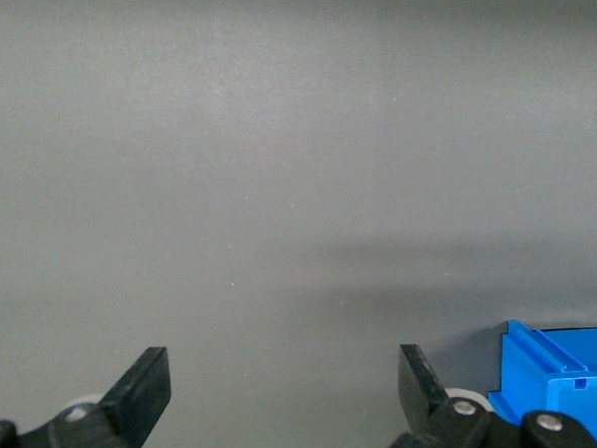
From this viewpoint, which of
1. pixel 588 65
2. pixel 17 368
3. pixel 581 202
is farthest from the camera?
pixel 17 368

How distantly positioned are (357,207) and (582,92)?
1.096ft

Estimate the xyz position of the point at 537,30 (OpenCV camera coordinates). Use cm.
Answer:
(30.9, -25.0, 49.5)

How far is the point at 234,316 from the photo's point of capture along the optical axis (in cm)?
57.7

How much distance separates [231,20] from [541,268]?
545 millimetres

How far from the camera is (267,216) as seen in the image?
21.61 inches

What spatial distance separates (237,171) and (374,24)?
260 millimetres

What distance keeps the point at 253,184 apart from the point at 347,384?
13.03 inches

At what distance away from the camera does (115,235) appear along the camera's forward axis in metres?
0.56

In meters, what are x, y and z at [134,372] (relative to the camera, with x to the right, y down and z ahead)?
(-0.054, 0.049, 0.130)

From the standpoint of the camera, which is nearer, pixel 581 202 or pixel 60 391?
pixel 581 202

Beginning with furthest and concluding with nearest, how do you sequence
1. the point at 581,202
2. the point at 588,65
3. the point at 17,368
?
the point at 17,368 → the point at 581,202 → the point at 588,65

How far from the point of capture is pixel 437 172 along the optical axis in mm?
532

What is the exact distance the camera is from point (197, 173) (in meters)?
0.54

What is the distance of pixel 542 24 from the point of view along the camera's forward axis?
49.4 centimetres

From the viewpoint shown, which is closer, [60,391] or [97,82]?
[97,82]

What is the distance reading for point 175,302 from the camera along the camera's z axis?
575mm

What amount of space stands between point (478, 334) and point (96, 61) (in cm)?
65.2

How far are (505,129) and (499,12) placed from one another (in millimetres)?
148

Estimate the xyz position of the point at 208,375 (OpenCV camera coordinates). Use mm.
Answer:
(-135, 228, 595)

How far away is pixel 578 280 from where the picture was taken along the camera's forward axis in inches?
21.83

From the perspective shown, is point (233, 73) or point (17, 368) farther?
point (17, 368)

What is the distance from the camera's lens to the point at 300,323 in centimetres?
57.7
